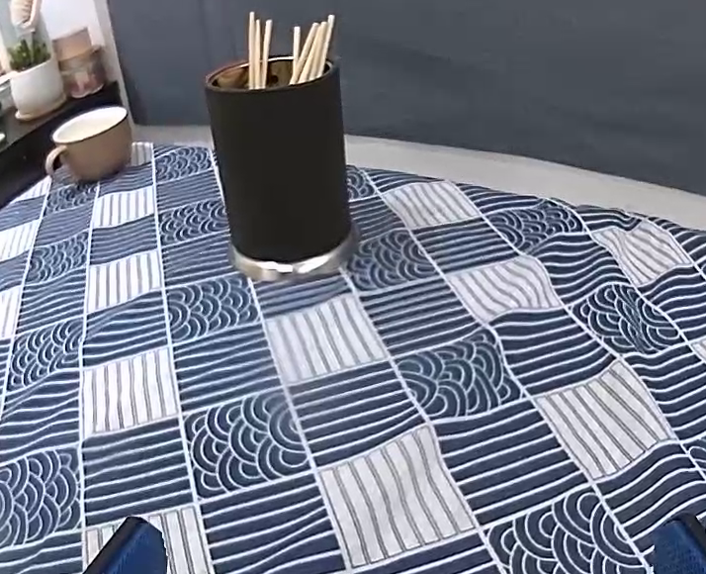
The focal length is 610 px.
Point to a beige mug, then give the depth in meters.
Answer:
(94, 143), 0.681 meters

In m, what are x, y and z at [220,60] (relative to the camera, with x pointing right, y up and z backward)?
(-0.174, 0.295, -0.745)

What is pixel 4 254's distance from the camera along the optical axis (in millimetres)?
604

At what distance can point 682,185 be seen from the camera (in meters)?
0.561

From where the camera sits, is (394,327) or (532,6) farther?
(532,6)

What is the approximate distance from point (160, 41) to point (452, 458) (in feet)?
2.286

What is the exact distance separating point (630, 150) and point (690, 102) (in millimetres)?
86

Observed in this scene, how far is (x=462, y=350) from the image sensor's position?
0.418m

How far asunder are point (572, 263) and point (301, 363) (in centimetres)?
24.1

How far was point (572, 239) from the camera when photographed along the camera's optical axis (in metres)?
0.513

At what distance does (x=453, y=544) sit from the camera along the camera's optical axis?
30.1 cm

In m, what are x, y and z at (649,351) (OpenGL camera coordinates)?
(0.213, -0.044, -0.403)

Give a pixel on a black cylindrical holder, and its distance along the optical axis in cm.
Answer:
(286, 167), 45.8 cm

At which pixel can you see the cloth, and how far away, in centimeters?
(404, 436), 35.8 centimeters

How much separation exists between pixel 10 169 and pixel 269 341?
52.6cm

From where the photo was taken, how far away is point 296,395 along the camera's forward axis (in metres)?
0.401

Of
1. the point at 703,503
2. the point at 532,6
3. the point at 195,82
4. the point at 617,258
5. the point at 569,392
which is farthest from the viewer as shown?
the point at 195,82

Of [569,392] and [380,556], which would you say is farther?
[569,392]

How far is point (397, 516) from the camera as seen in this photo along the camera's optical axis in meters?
0.318

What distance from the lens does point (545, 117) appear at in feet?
1.959
